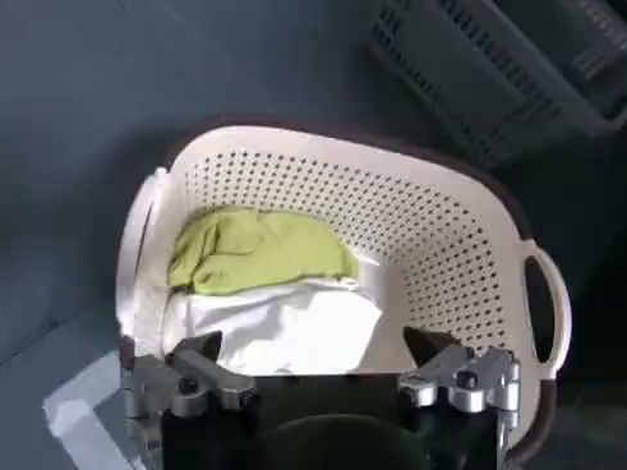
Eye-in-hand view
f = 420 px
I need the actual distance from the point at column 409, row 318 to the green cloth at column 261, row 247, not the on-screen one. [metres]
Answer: About 0.232 metres
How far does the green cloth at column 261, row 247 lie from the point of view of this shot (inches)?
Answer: About 18.1 inches
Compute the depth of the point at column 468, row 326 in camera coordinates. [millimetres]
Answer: About 478 millimetres
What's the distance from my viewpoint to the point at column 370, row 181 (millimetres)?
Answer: About 466 millimetres
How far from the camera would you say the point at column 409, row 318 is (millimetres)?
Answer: About 561 millimetres
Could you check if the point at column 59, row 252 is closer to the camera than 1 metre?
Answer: Yes
